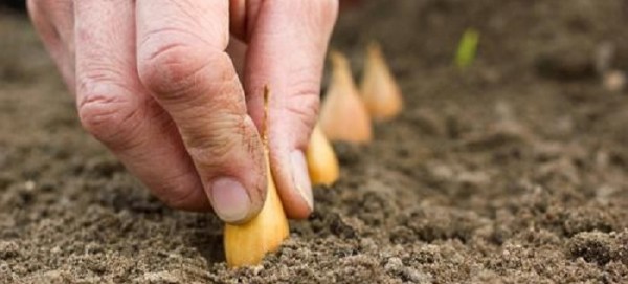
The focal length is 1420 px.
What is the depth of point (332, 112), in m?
0.508
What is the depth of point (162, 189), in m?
0.390
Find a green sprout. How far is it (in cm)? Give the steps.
Pixel: (467, 48)
Edges: (461, 68), (473, 28)
Apparent size = √((473 - 461)² + (68 - 28)²) = 42 px
Actual size ≈ 1.8 cm
Distance from the camera = focal length · actual size / apparent size = 1420 · 1.8 / 42 = 60.9 cm
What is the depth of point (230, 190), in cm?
36.9
